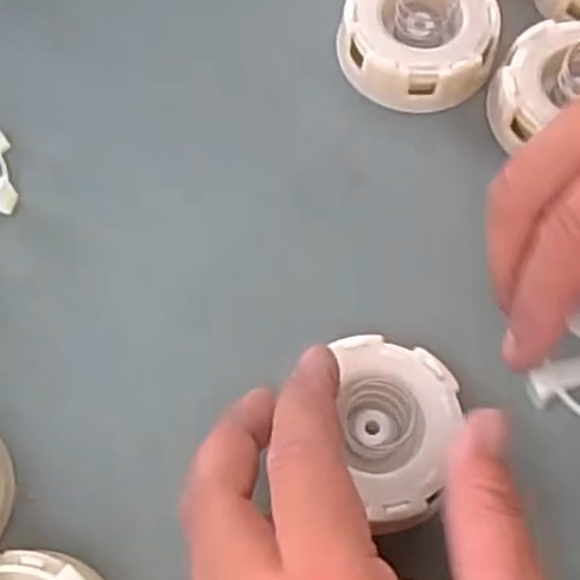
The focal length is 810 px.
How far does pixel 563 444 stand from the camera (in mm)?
281

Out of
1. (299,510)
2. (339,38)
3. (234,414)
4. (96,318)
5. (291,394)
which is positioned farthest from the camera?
(339,38)

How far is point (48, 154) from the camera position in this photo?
321 millimetres

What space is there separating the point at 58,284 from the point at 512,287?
162mm

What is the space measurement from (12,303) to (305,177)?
0.121 m

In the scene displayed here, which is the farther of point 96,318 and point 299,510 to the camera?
point 96,318

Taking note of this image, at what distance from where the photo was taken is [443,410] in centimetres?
26.5

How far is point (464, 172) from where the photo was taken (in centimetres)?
31.8

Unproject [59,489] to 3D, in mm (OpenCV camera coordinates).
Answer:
(-79, 68, 274)

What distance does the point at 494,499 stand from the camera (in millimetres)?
223

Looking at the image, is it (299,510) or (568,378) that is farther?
(568,378)

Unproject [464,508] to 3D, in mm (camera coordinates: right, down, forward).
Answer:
(48, 60, 223)

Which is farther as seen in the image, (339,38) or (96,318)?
(339,38)

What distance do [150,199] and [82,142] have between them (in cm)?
4.0

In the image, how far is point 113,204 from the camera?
312mm

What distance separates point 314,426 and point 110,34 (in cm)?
20.9

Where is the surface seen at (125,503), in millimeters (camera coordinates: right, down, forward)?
(-57, 74, 277)

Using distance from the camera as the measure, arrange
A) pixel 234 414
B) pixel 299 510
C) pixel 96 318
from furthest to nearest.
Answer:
pixel 96 318 > pixel 234 414 > pixel 299 510

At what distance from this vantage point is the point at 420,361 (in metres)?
0.271

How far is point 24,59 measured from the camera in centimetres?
33.8

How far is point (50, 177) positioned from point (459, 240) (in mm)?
160

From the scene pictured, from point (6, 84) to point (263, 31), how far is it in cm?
10.9

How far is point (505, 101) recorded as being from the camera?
31.6cm
